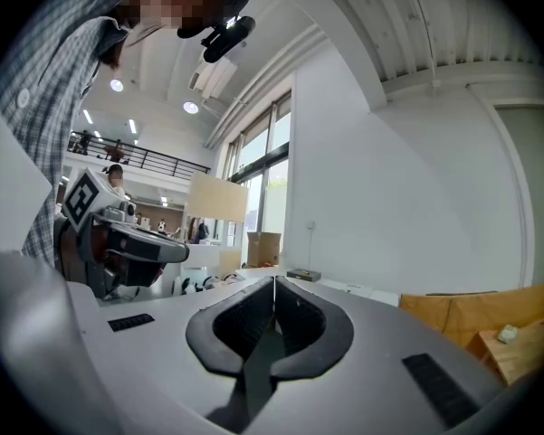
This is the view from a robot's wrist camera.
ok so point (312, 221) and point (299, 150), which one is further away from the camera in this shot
Point (299, 150).

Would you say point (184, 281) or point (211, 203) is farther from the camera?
Point (211, 203).

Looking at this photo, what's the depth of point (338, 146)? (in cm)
Approx. 127 centimetres.

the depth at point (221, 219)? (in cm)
Approx. 210 centimetres.

